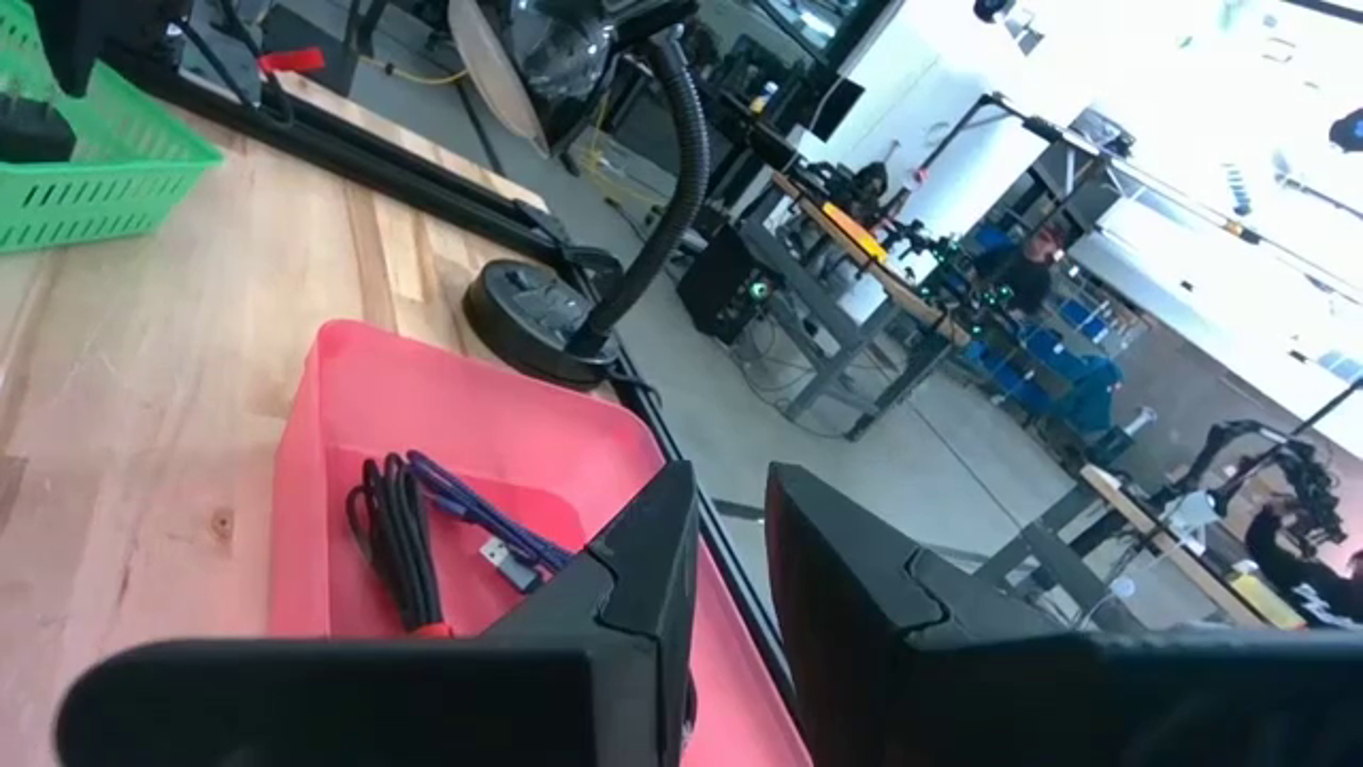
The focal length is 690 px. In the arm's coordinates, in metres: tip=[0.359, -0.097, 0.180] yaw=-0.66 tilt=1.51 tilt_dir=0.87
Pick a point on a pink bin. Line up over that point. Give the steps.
Pink bin: at (461, 427)
Going straight down, the gripper lands: below the image
Gap right in the image ~ -0.043 m
Gap up in the image ~ 0.233 m
Image right, in the arm's axes = (cos(yaw), sin(yaw)) = (cos(-0.66), sin(-0.66)) = (0.790, -0.613)
Image up, in the arm's axes = (-sin(yaw), cos(yaw)) = (0.613, 0.790)
Move = gap right * image right + gap up * image up = -0.043 * (0.790, -0.613) + 0.233 * (0.613, 0.790) = (0.109, 0.210) m
Target = tip + move = (0.359, -0.097) + (0.109, 0.210) = (0.468, 0.113) m
Length of the move = sqrt(0.109**2 + 0.210**2) = 0.237 m
Lined up before the move (within 0.02 m)? 0.237 >= 0.02, so no
